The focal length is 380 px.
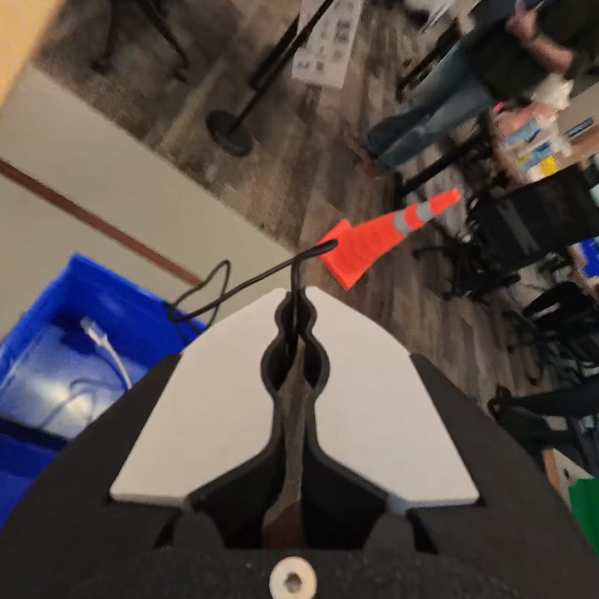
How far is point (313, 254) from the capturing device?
21.5 cm

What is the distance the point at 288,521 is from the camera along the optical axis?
0.850 ft

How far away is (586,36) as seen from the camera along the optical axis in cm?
183.8

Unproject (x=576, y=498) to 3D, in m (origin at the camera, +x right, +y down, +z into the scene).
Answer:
(0.842, 0.610, 1.125)

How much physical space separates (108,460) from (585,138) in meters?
6.219

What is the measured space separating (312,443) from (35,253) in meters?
0.457

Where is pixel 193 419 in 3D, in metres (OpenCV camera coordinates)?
(-0.022, 0.025, 0.076)

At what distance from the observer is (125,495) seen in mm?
61

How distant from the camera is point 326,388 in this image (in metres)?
0.084

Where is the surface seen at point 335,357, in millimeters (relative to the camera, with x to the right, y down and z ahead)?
(9, 15, 93)

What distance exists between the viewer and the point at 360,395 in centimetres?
8.2

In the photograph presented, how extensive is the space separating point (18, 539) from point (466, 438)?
0.078 meters

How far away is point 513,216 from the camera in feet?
7.865

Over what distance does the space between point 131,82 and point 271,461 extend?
1.934 m

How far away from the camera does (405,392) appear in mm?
83

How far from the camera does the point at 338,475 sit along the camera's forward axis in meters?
0.066
